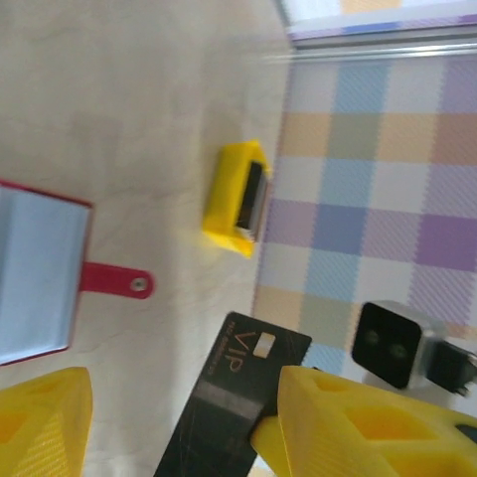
Is the black credit card at (x=234, y=393) beyond where the jaws end up after a 30 millimetres advance along their pointing direction? Return a boolean.
Answer: True
The gripper must shift which way to line up with the black credit card at (x=234, y=393), left or right?
Answer: Right
